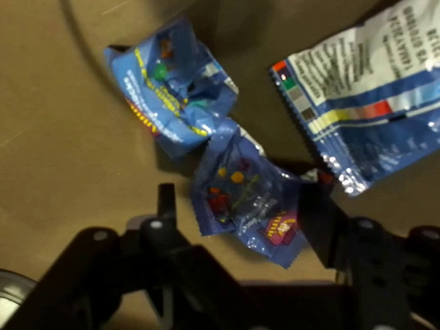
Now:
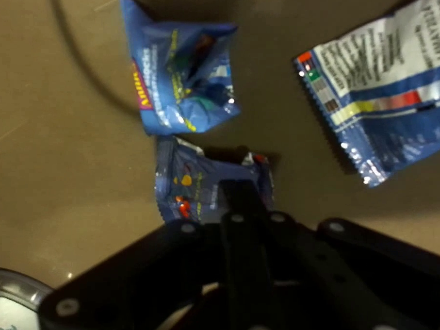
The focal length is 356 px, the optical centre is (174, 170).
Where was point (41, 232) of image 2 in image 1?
[39, 235]
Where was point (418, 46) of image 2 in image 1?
[386, 56]
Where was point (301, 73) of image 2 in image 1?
[277, 82]
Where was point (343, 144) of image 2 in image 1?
[322, 153]
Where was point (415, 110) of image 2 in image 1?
[387, 120]
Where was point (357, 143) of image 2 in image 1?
[335, 152]
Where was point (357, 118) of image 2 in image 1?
[334, 126]
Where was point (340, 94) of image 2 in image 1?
[316, 103]
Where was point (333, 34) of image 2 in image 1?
[306, 43]
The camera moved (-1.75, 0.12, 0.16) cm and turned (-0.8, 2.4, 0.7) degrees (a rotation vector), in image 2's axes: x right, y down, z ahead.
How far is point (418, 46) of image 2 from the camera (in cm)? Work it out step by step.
Same point in image 1: (386, 56)
Lens distortion: small
With the camera's turn undone = (386, 56) rotated by (0.8, -2.4, -0.7) degrees = (366, 51)
Disparity in x = 366 − 418 = -52 px
Pixels from centre = 366 − 174 = 192 px
Depth = (focal length × move right − pixels from centre × move ahead) / disparity = (356 × (-1.75) − 192 × 0.16) / (-52) = (-623 − 30.72) / (-52) = -653.72 / (-52) = 12.6 cm
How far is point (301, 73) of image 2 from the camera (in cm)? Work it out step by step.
Same point in image 1: (277, 82)
Lens distortion: small
With the camera's turn undone = (277, 82) rotated by (0.8, -2.4, -0.7) degrees = (260, 77)
Disparity in x = 260 − 301 = -41 px
Pixels from centre = 260 − 174 = 86 px
Depth = (focal length × move right − pixels from centre × move ahead) / disparity = (356 × (-1.75) − 86 × 0.16) / (-41) = (-623 − 13.76) / (-41) = -636.76 / (-41) = 15.5 cm
